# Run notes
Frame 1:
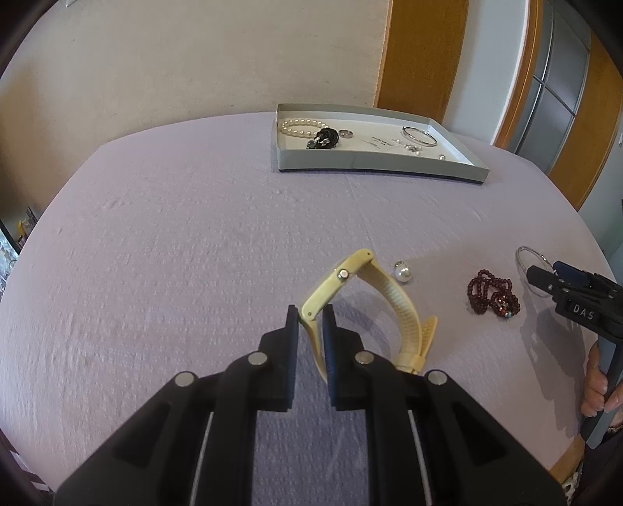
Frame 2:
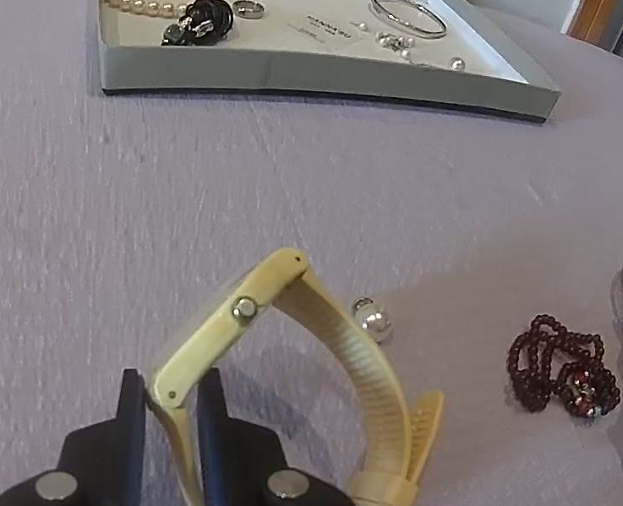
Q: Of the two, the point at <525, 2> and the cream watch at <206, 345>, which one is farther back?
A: The point at <525, 2>.
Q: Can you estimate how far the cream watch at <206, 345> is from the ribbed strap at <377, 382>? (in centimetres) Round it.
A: Around 4 centimetres.
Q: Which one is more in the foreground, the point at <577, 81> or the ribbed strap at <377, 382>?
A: The ribbed strap at <377, 382>.
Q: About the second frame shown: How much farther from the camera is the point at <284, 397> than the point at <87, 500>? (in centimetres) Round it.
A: Around 9 centimetres.
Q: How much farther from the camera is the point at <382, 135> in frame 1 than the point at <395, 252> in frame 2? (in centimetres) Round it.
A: 13 centimetres.
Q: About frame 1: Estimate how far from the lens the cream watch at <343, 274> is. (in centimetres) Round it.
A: Around 10 centimetres.
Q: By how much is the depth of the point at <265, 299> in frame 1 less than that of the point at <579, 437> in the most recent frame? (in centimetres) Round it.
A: 3 centimetres.
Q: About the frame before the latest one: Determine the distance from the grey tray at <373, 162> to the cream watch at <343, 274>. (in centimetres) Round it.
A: Around 19 centimetres.
